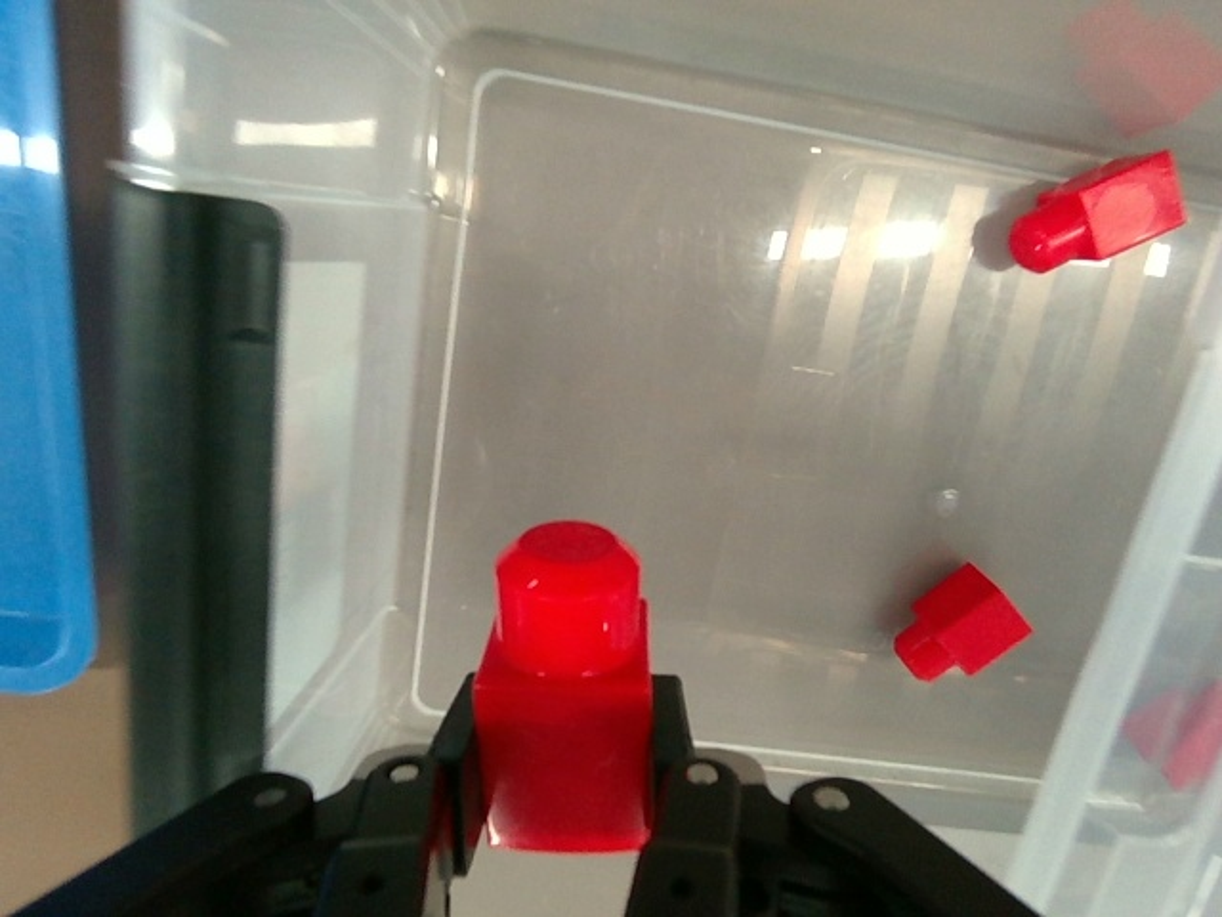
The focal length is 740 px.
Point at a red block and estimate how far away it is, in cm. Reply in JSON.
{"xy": [564, 690], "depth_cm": 12.9}
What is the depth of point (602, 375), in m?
0.336
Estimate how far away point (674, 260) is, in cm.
32.3
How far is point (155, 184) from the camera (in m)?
0.151
